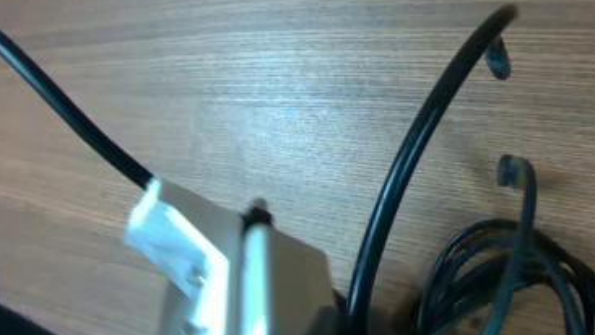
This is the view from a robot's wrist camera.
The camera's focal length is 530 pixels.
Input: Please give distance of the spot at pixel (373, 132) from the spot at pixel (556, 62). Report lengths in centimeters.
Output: The direct distance between the spot at pixel (373, 132) and the spot at pixel (556, 62) works out to 10.1 cm.
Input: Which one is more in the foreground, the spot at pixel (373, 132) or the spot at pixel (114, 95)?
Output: Of the spot at pixel (373, 132) and the spot at pixel (114, 95), the one in front from the camera's view is the spot at pixel (373, 132).
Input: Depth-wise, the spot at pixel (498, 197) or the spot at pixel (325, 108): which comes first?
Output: Between the spot at pixel (498, 197) and the spot at pixel (325, 108), the lens is nearest to the spot at pixel (498, 197).
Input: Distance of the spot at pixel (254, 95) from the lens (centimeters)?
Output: Along the camera's viewing axis, the spot at pixel (254, 95) is 33.5 cm out.
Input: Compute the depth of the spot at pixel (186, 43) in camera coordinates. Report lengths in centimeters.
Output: From the viewpoint of this photo, the spot at pixel (186, 43) is 37.1 cm away.
